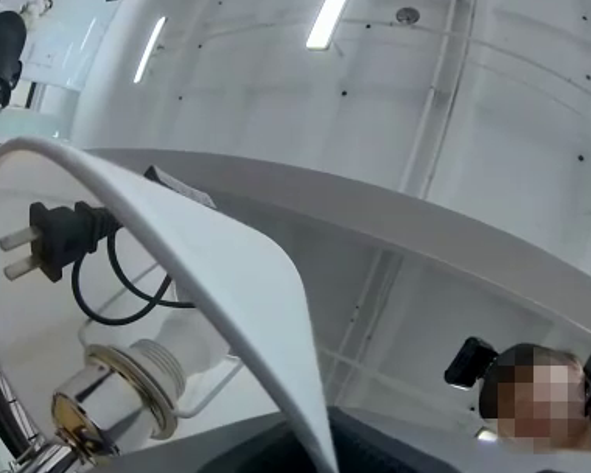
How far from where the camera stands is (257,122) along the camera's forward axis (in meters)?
3.17

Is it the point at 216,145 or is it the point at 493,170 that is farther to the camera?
the point at 216,145

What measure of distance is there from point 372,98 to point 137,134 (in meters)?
4.21

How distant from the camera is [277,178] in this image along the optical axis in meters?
1.28

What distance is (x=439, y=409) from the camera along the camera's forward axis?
5.894ft

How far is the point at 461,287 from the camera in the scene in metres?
1.90

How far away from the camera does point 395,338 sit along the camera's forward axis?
2.09m

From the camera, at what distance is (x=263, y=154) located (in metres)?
3.11

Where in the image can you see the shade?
[232, 285]

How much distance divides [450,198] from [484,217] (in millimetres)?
366

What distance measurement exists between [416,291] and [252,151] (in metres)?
2.64

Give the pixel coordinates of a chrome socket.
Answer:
(123,388)

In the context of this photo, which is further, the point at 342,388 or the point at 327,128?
the point at 327,128

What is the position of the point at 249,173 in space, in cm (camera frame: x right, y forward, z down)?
(-25.9, 135.9, -36.1)

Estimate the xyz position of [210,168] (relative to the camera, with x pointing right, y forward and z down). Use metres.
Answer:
(-0.531, 1.486, -0.439)

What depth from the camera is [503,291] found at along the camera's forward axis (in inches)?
33.57

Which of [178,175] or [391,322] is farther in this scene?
[391,322]

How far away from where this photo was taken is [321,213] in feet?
3.86

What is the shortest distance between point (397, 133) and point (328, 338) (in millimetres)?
2317
